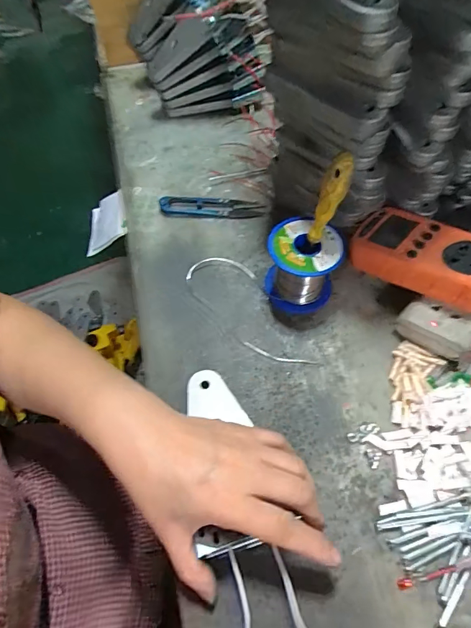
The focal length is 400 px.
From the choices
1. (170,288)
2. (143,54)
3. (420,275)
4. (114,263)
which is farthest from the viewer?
(114,263)

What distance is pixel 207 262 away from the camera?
41.4 centimetres

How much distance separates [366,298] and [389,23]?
0.22 metres

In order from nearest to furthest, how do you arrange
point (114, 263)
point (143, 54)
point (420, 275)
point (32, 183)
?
point (420, 275) → point (143, 54) → point (114, 263) → point (32, 183)

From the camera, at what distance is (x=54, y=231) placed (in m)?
1.52

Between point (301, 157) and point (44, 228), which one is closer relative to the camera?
point (301, 157)

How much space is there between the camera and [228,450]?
0.27 m

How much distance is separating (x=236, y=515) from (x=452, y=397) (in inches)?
8.24

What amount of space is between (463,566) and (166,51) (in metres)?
0.59

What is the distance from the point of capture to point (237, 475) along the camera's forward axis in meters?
0.25

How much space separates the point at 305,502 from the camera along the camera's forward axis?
0.26 metres

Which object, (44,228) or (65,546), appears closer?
(65,546)

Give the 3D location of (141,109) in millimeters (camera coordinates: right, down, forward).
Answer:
(-128, -279, 551)

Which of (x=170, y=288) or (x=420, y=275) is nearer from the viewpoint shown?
(x=420, y=275)

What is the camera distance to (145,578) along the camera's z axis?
42.1 centimetres

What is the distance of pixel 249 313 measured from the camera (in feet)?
1.27

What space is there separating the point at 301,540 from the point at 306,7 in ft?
1.12

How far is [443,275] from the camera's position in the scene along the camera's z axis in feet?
1.10

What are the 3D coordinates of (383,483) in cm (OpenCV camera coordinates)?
(11.2, 12.9, 30.7)

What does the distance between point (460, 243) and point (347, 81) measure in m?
0.17

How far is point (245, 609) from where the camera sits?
0.26 meters

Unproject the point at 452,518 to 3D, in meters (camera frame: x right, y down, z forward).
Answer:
(0.156, 0.146, 0.290)

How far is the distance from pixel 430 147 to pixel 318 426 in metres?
0.24
